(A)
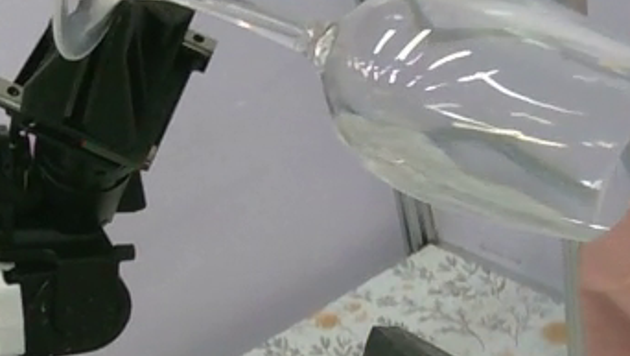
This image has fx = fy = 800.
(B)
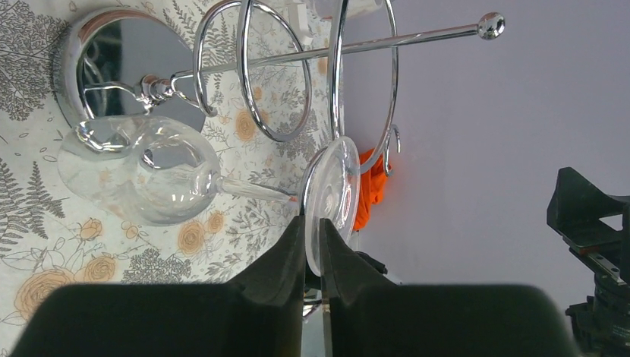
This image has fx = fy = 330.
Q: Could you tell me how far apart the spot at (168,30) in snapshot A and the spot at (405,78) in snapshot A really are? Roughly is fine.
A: Close to 151 millimetres.
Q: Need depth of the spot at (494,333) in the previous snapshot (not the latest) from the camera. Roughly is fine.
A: About 910 millimetres.
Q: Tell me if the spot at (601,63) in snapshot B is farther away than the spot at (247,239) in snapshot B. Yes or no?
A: yes
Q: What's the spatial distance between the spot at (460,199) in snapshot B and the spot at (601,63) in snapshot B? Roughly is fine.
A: Estimated: 377 millimetres.
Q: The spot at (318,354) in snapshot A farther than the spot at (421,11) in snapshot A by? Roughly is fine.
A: It's 674 millimetres deeper.
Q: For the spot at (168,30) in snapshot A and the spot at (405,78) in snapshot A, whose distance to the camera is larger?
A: The spot at (168,30) in snapshot A, I'd say.
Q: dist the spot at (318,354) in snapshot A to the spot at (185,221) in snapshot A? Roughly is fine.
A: 218 millimetres or so.
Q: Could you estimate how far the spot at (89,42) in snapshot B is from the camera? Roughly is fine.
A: Its depth is about 262 millimetres.
